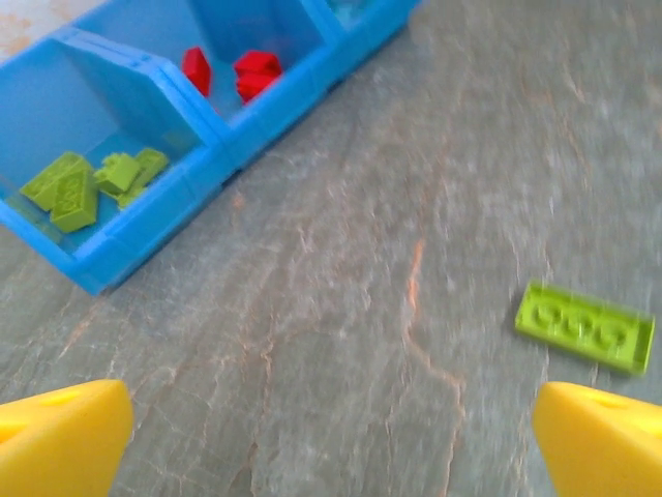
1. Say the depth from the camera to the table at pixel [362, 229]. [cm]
31.5
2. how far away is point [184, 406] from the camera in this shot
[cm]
26.3
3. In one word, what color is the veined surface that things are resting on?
Grey
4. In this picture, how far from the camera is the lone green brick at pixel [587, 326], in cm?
22.8
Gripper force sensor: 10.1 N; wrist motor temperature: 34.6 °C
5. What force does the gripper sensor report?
10.1 N
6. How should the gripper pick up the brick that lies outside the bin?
Grip it gently across its narrow sides
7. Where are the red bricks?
The red bricks are inside a compartment of the blue bin.
